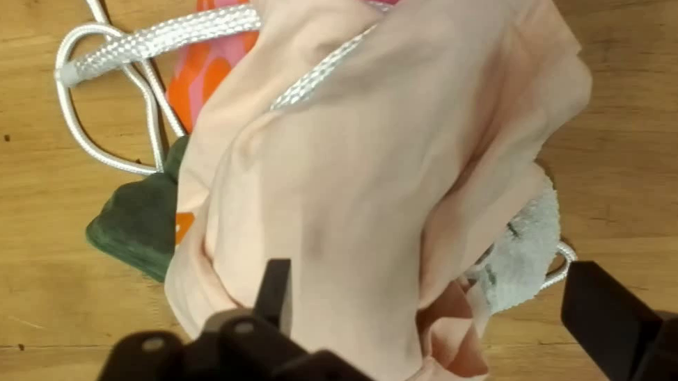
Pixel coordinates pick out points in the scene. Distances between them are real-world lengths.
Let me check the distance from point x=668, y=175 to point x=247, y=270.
0.251m
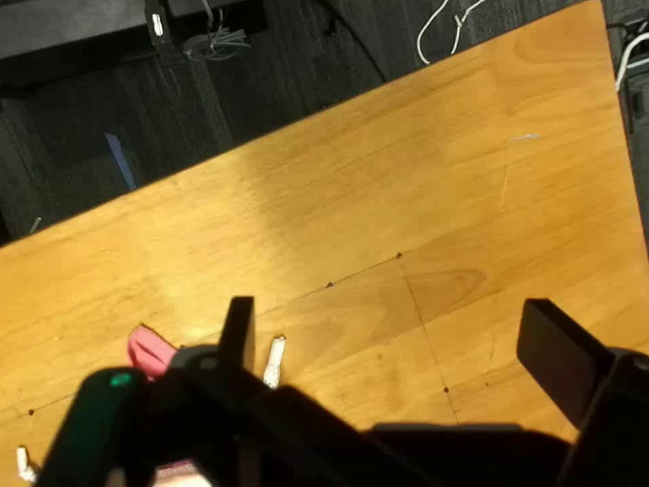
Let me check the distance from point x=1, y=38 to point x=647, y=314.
0.689m
